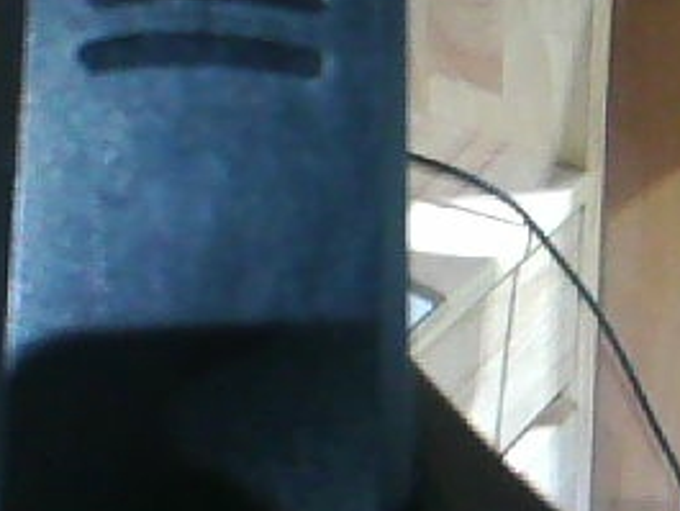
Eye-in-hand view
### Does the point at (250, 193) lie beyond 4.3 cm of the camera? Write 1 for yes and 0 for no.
1

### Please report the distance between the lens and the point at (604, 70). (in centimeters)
74.2

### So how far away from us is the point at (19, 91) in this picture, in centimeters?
9.3

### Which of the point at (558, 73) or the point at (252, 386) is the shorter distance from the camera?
point at (252, 386)

